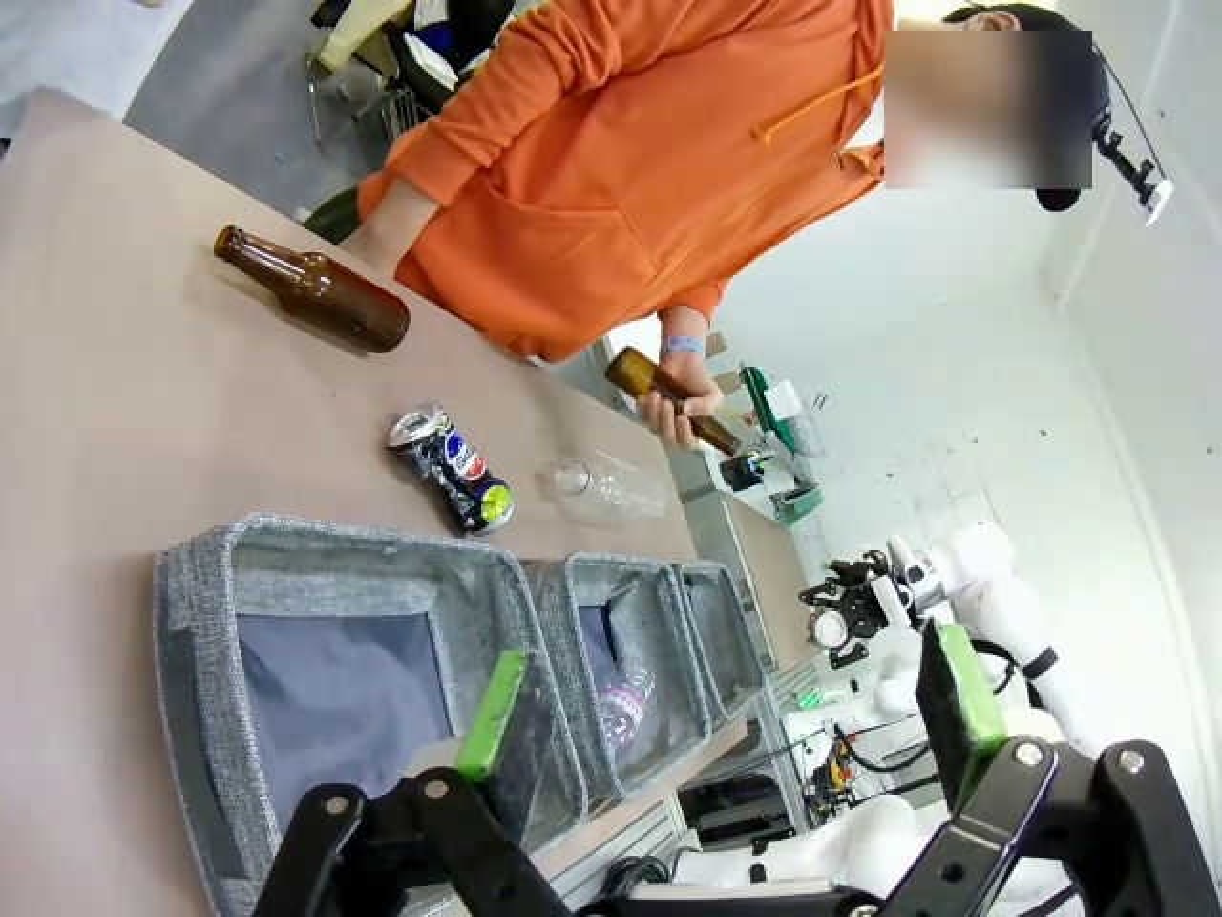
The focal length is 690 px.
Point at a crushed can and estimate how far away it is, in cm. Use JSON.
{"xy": [451, 469], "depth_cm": 59.8}
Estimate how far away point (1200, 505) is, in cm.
267.0
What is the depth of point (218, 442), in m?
0.409
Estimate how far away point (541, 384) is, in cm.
94.0
